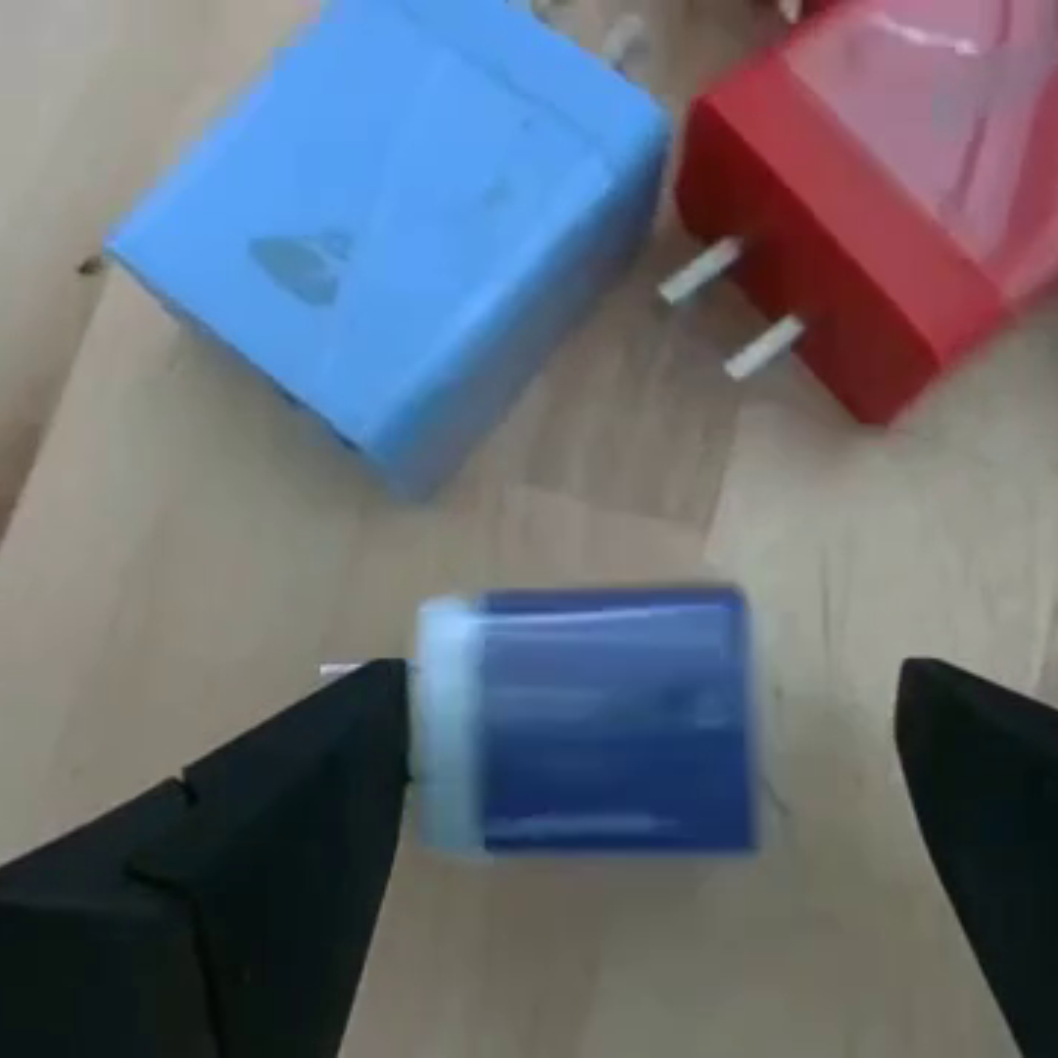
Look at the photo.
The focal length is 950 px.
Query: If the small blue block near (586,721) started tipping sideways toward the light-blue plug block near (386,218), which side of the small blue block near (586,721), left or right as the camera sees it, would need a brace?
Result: Left
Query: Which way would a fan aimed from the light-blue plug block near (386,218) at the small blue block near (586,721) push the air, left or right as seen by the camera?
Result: Right
